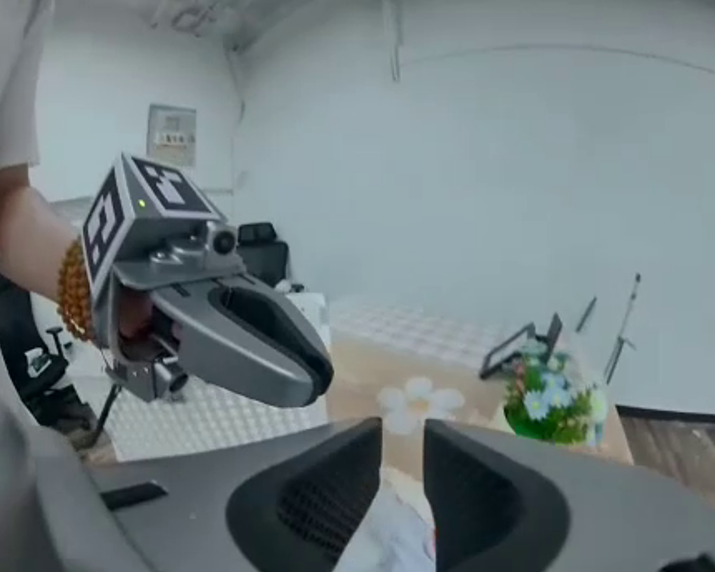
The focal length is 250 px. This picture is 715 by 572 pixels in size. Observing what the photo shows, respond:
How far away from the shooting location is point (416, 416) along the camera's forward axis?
0.416 metres

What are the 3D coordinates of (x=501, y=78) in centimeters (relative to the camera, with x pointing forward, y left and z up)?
(97.4, -72.1, 113.7)

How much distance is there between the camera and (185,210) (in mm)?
152

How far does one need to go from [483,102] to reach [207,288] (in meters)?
1.554

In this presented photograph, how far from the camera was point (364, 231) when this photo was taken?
1.679 m

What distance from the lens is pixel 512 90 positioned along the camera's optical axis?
95.7cm

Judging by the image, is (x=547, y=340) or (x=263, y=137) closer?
(x=547, y=340)

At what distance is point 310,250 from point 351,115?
1.047 metres

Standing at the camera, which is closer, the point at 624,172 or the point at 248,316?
the point at 248,316

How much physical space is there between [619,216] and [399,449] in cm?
140.8

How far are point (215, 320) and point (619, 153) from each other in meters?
1.587

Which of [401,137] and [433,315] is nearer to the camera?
[433,315]

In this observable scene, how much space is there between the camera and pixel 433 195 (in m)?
1.355

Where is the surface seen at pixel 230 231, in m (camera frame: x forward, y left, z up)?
(0.170, 0.090, 0.037)

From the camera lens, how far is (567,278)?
1.007 meters

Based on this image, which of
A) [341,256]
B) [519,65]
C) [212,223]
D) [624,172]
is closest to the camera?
[212,223]

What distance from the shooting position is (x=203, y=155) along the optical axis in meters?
2.124

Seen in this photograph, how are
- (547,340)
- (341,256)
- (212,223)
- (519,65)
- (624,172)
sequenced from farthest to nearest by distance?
(341,256)
(519,65)
(624,172)
(547,340)
(212,223)

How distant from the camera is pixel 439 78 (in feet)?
3.819

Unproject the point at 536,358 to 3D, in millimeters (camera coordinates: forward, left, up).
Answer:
(287, -247, -104)

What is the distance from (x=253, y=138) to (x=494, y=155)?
2.145 meters

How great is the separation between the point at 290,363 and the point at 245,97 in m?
3.044

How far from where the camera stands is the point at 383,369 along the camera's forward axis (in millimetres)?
575
